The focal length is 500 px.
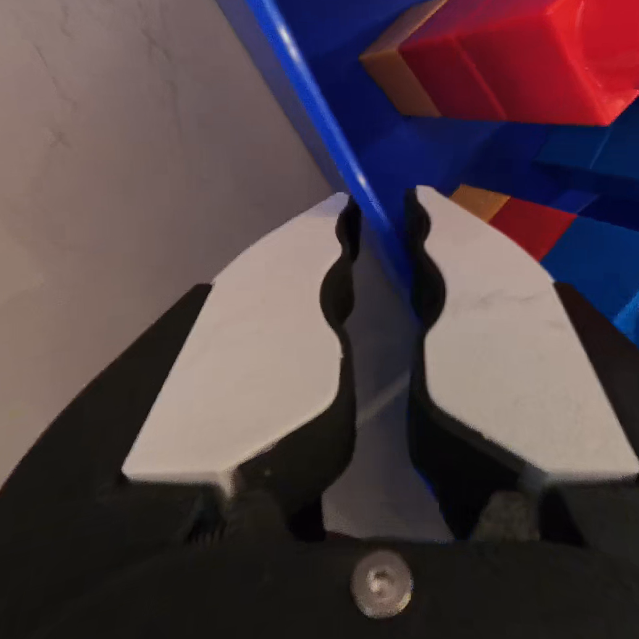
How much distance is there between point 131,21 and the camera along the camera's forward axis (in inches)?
6.54

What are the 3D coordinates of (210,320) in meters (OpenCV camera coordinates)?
(-0.018, -0.001, 0.089)

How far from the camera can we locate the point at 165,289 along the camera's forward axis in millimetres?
207

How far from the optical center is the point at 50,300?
0.648ft

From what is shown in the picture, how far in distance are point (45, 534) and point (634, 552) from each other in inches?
2.60

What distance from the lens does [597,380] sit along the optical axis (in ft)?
0.24

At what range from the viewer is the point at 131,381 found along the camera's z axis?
81 millimetres

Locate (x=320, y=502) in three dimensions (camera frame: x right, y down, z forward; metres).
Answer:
(0.004, 0.086, 0.267)

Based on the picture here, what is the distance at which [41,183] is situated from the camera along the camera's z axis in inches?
7.11

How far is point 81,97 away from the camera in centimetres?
17.2

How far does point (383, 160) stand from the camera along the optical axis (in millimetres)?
201

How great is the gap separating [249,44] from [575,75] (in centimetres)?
11.4

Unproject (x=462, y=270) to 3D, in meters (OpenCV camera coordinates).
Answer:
(0.028, -0.010, 0.093)

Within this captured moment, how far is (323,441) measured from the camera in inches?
2.92
